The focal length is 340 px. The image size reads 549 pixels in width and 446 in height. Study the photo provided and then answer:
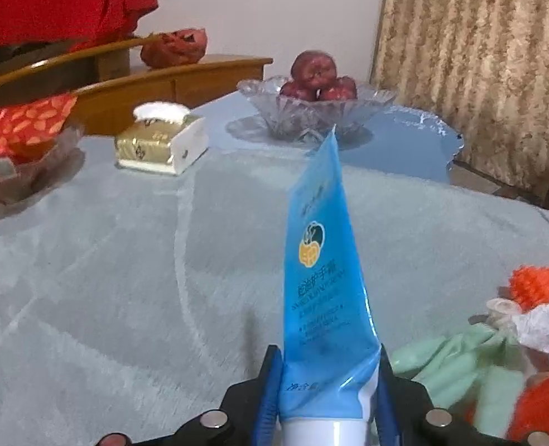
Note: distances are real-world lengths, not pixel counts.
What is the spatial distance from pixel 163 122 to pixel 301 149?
211 millimetres

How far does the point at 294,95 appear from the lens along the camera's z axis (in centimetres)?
54.0

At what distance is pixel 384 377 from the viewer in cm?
8.7

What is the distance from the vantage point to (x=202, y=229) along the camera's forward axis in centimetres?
32.3

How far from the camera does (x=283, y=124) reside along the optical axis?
1.746 ft

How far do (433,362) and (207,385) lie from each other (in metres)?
0.130

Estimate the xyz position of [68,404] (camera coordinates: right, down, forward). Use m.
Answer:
(-0.136, 0.106, 0.164)

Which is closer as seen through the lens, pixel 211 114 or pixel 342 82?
pixel 342 82

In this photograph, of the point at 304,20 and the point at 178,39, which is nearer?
the point at 178,39

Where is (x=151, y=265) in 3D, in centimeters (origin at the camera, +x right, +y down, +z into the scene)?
(-10.7, 3.4, 27.9)

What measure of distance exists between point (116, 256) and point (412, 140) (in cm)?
54.8

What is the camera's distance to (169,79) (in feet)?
3.561

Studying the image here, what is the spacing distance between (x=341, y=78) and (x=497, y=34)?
169.8 cm

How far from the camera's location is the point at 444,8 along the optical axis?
165.0cm

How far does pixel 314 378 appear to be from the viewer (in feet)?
0.293

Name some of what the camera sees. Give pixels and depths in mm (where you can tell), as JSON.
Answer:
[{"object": "table", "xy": [73, 288], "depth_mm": 254}, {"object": "tissue box", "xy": [159, 140], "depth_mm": 424}, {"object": "glass fruit bowl", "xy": [316, 106]}, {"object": "blue hand-cream tube", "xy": [324, 288], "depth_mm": 107}]

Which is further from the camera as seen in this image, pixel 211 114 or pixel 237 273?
pixel 211 114

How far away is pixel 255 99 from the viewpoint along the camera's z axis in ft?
1.740
